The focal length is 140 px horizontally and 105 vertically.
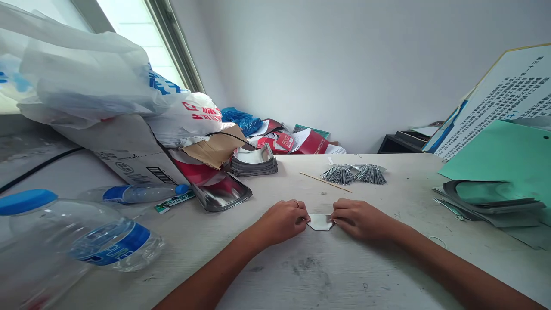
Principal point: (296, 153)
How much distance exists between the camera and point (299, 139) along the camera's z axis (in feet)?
3.50

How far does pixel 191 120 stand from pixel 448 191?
77.3cm

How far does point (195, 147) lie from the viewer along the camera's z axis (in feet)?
1.22

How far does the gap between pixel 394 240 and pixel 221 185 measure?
42.9 centimetres

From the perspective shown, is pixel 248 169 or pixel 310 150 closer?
pixel 248 169

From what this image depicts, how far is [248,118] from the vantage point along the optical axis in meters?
0.96

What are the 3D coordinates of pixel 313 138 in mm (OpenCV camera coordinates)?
(131, -158, 1047)

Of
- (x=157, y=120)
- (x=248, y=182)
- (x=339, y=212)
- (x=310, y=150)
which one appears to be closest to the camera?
(x=339, y=212)

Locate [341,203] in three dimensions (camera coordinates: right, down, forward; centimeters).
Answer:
(9.9, 14.4, 30.0)

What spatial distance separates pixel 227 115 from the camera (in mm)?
902

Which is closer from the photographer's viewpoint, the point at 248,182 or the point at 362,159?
the point at 248,182

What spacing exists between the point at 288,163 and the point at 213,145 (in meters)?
0.28

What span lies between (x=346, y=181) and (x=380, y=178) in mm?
113

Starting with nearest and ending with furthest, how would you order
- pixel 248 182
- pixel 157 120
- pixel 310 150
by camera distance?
pixel 157 120 < pixel 248 182 < pixel 310 150

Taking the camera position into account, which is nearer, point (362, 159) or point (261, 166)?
point (261, 166)

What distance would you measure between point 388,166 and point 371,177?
151 millimetres

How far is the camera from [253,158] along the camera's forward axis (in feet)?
1.43

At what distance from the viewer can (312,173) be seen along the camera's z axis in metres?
0.49

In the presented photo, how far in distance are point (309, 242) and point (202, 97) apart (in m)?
0.63

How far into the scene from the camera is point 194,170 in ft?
1.28

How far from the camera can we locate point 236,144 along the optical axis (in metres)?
0.54

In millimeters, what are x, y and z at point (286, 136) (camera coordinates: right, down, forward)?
(-75, -172, 1028)

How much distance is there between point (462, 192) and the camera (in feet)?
1.21
